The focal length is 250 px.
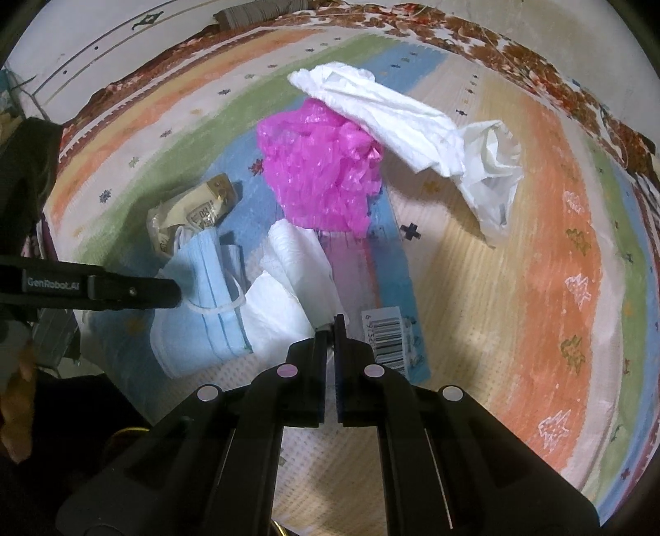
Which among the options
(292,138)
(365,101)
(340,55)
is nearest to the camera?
(365,101)

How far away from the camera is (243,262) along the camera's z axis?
0.174 metres

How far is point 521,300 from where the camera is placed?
155 millimetres

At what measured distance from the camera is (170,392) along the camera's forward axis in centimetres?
13.1

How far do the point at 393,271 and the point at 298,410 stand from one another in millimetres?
117

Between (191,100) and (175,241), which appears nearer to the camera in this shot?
(175,241)

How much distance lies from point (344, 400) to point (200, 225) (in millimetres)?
165

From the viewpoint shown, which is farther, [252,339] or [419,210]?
[419,210]

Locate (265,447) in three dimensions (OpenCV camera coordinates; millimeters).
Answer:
(-15, 46, 48)

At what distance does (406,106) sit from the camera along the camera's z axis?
5.04 inches

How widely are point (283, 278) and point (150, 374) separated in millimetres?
127

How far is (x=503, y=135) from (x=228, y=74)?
466 mm

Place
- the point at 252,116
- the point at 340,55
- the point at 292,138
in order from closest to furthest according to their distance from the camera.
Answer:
the point at 292,138 < the point at 252,116 < the point at 340,55

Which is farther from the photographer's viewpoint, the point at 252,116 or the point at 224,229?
the point at 252,116

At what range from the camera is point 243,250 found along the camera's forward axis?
17.9 cm

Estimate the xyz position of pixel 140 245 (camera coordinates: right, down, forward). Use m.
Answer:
(-0.171, -0.014, 0.186)

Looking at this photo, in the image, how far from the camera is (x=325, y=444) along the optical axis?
11.6 cm

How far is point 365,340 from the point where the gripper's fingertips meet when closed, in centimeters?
2.5

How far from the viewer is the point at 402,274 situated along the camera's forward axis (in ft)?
0.533

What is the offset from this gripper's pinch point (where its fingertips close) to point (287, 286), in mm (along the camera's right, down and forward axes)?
(-22, -23, 4)

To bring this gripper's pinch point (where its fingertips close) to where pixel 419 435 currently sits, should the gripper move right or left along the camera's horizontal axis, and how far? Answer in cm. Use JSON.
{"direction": "right", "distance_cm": 2.2}

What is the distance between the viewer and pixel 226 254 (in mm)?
170

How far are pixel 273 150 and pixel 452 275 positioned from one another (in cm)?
15.4

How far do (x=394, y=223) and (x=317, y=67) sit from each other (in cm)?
14.3

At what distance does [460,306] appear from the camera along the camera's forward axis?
154 mm

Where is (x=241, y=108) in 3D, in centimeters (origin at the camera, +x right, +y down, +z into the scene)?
(-11.5, -20.3, 28.0)

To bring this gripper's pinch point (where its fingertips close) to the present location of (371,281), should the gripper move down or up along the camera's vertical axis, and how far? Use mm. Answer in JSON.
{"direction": "up", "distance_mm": 23}
